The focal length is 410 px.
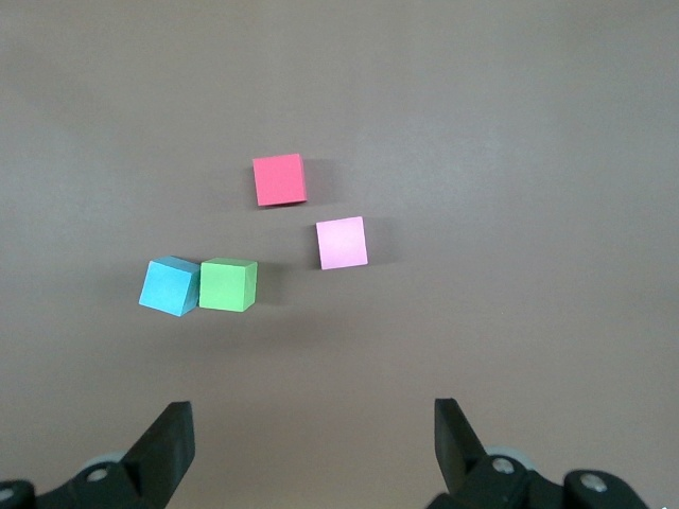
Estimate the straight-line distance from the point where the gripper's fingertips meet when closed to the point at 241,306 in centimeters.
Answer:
38.8

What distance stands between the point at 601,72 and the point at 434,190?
0.272 m

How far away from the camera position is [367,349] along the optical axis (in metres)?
0.600

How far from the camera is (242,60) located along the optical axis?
56.0 cm

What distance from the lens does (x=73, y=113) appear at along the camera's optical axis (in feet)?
1.878

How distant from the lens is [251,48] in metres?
0.558

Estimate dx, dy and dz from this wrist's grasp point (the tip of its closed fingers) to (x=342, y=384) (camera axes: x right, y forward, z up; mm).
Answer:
(11, 442, -130)

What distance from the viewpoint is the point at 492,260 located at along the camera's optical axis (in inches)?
22.88

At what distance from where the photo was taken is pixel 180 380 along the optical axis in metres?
0.611

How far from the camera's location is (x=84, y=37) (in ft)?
1.842

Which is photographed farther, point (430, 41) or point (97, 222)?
point (97, 222)

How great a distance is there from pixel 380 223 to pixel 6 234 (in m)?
0.542

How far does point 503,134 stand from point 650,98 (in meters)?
0.202

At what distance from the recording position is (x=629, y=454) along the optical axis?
1.992 ft

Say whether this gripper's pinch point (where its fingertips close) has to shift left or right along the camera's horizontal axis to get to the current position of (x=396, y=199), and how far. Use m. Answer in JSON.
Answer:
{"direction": "right", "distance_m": 0.087}

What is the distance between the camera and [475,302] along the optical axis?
1.930ft

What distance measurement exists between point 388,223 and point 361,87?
0.190 m

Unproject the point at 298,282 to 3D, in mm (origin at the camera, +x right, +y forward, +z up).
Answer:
(-63, 592, -38)

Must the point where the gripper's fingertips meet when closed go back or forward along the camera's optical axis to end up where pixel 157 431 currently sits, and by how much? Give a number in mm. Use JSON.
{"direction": "back", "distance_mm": 39}

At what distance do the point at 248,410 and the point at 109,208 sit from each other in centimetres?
35.9

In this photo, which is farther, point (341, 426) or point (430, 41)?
point (341, 426)

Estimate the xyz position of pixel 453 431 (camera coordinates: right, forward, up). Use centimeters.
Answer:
(3.4, 12.4, -5.3)

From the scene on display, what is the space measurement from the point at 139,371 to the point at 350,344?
31.9 cm

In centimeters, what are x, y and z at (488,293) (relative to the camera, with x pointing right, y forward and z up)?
(20.9, 58.6, -5.3)

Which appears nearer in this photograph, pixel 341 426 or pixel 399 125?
pixel 399 125
